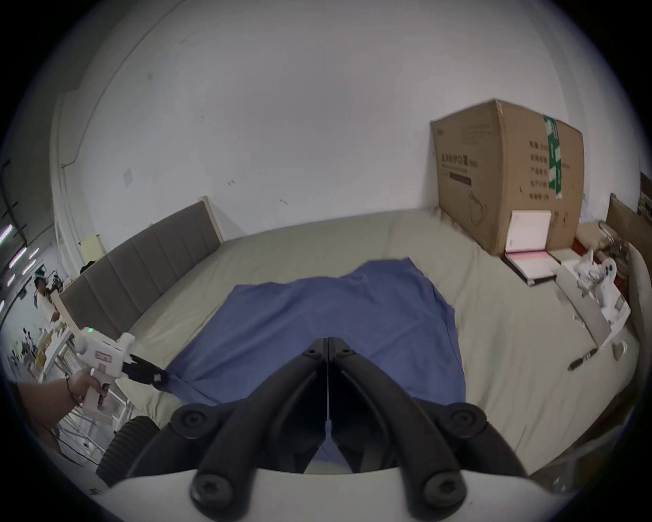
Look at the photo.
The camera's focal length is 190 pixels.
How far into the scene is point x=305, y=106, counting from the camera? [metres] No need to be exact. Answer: around 0.83 metres
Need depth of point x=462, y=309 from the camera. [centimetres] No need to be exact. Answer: around 36 centimetres
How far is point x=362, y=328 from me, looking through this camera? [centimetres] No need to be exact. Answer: around 39 centimetres
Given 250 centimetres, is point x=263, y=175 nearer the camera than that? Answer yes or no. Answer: yes
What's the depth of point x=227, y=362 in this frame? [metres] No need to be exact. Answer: around 0.37 metres
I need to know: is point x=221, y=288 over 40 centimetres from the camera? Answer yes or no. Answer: yes
